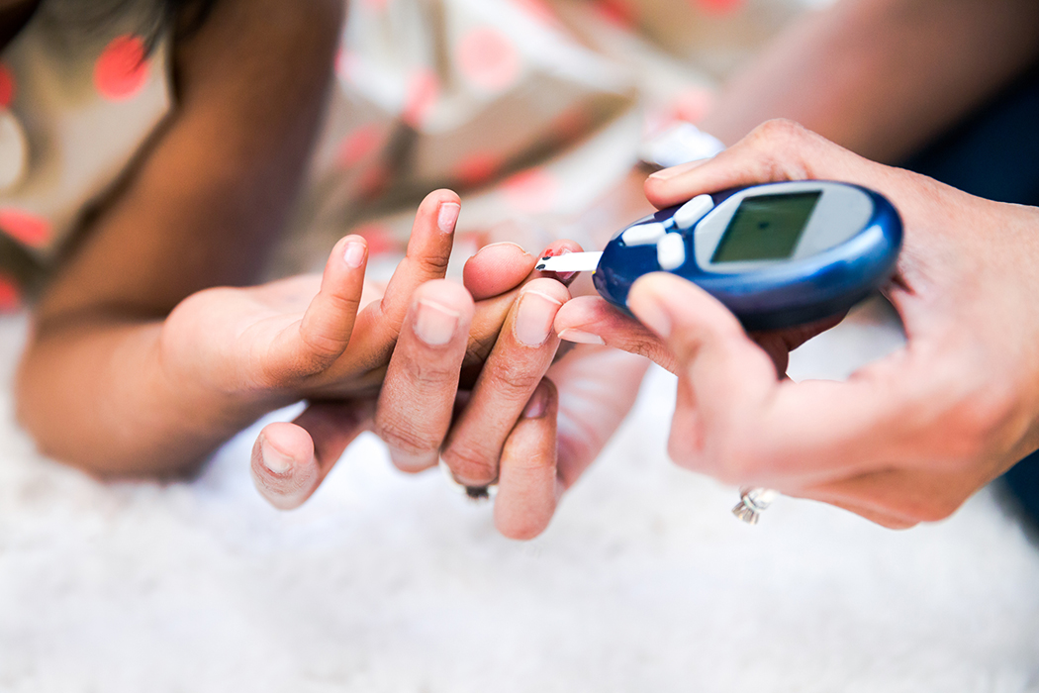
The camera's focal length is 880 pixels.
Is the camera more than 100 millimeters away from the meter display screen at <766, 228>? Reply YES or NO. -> YES
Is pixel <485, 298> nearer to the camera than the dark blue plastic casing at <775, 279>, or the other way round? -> The dark blue plastic casing at <775, 279>
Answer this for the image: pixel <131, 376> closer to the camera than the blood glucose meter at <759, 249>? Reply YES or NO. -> NO
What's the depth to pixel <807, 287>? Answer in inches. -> 8.0 inches
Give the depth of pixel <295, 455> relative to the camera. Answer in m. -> 0.259 meters
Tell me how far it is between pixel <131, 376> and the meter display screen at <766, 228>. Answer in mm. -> 232 millimeters
